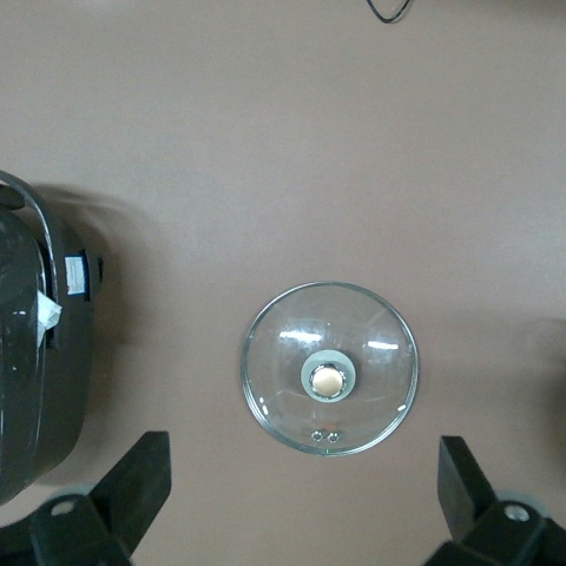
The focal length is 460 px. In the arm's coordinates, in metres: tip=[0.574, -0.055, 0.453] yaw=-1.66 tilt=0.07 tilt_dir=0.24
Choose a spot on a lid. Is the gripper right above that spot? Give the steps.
Lid: pixel (328, 359)
Spot straight below the gripper: (334, 325)
Offset right in the picture ≈ -0.008 m
Offset up in the picture ≈ -0.040 m
Picture right, in the arm's axes = (cos(yaw), sin(yaw)) = (cos(-1.66), sin(-1.66)) = (-0.089, -0.996)
Picture up, in the arm's axes = (-sin(yaw), cos(yaw)) = (0.996, -0.089)
Move = offset right * picture right + offset up * picture up = -0.008 * (-0.089, -0.996) + (-0.040) * (0.996, -0.089) = (-0.039, 0.012) m
New position = tip + move = (0.574, -0.055) + (-0.039, 0.012) = (0.535, -0.043) m
Distance to move = sqrt((-0.039)^2 + 0.012^2) = 0.041 m
Lined up (within 0.02 m)? 0.041 >= 0.02, so no
